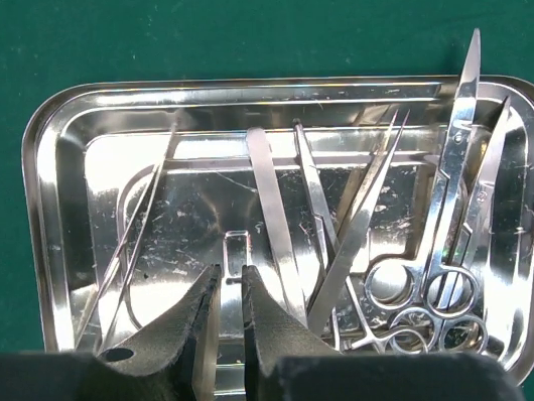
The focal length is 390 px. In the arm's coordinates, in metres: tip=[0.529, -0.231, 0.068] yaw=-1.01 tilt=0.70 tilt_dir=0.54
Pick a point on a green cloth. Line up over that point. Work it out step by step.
Green cloth: at (20, 30)
Where the gripper would land: (234, 242)
Gap right in the picture ~ -0.094 m
Gap up in the picture ~ 0.096 m
Picture right, in the arm's axes = (cos(yaw), sin(yaw)) = (cos(-1.01), sin(-1.01)) = (0.532, -0.847)
Picture up, in the arm's axes = (-sin(yaw), cos(yaw)) = (0.847, 0.532)
Move = gap right * picture right + gap up * picture up = -0.094 * (0.532, -0.847) + 0.096 * (0.847, 0.532) = (0.031, 0.131) m
Goal = tip + move = (0.529, -0.231) + (0.031, 0.131) = (0.560, -0.100) m
Length of the move = sqrt(0.031**2 + 0.131**2) = 0.135 m
Lined up already (within 0.02 m)? 0.135 >= 0.02, so no
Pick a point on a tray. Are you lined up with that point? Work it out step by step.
Tray: at (97, 138)
Where the gripper would land: (234, 242)
Gap right in the picture ~ -0.063 m
Gap up in the picture ~ 0.049 m
Picture right, in the arm's axes = (cos(yaw), sin(yaw)) = (cos(-1.01), sin(-1.01)) = (0.532, -0.847)
Picture up, in the arm's axes = (-sin(yaw), cos(yaw)) = (0.847, 0.532)
Move = gap right * picture right + gap up * picture up = -0.063 * (0.532, -0.847) + 0.049 * (0.847, 0.532) = (0.008, 0.079) m
Goal = tip + move = (0.529, -0.231) + (0.008, 0.079) = (0.537, -0.152) m
Length of the move = sqrt(0.008**2 + 0.079**2) = 0.079 m
Lined up (within 0.02 m)? 0.079 >= 0.02, so no
